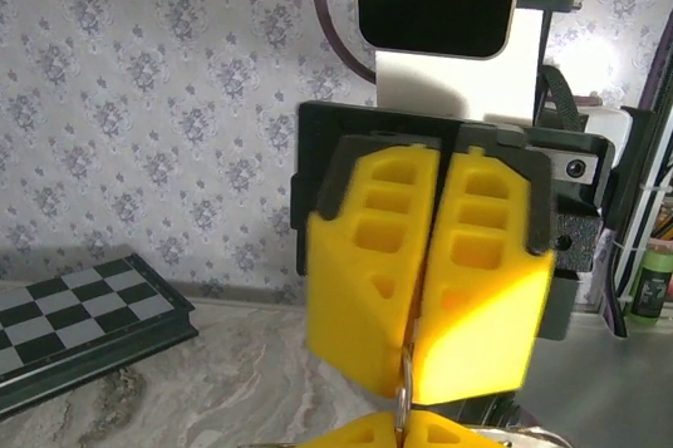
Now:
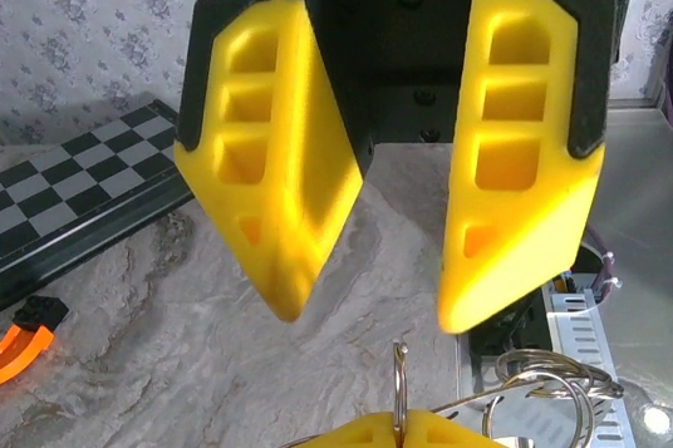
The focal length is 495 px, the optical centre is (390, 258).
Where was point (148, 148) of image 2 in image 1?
[116, 301]
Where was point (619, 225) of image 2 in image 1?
[568, 426]
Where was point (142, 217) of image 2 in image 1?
[93, 370]
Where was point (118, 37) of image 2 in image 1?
[113, 194]
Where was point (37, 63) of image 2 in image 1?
[25, 206]
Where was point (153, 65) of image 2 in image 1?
[139, 222]
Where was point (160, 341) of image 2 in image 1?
out of view
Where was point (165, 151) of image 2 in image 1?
[134, 305]
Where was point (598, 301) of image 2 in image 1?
out of view
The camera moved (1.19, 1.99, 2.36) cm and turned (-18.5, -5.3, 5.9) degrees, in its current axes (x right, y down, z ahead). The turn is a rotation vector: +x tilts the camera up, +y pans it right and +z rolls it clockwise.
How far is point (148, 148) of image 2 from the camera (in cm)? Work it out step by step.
Match in image 1: (116, 301)
Lens distortion: small
With the camera's turn undone = (116, 301) rotated by (18.5, 5.3, -5.9) degrees = (167, 166)
Shift in x = 167 - 148 = 19 px
Pixels from centre = 167 - 390 = -223 px
Depth = (focal length * move right - pixels from centre * move ahead) / shift = (495 * 1.19 - (-223) * 2.36) / 19 = (589.05 - (-526.28)) / 19 = 1115.33 / 19 = 58.7 cm
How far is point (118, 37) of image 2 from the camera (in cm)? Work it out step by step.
Match in image 1: (113, 194)
Lens distortion: small
With the camera's turn undone = (113, 194) rotated by (18.5, 5.3, -5.9) degrees = (136, 55)
Shift in x = 136 - 118 = 18 px
Pixels from centre = 136 - 390 = -254 px
Depth = (focal length * move right - pixels from centre * move ahead) / shift = (495 * 1.19 - (-254) * 2.36) / 18 = (589.05 - (-599.44)) / 18 = 1188.49 / 18 = 66.0 cm
